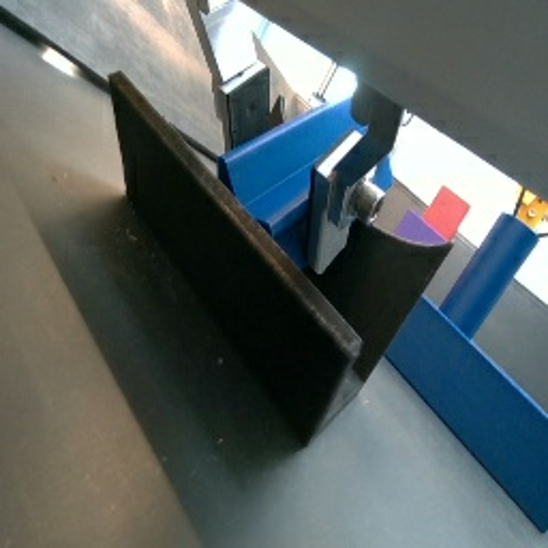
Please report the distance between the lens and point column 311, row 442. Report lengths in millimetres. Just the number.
114
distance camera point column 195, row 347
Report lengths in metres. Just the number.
0.111
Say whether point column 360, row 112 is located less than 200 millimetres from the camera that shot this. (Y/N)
Y
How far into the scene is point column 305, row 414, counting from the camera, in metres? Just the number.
0.104
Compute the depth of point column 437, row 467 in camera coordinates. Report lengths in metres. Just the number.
0.185
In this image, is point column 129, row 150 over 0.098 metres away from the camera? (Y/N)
Y
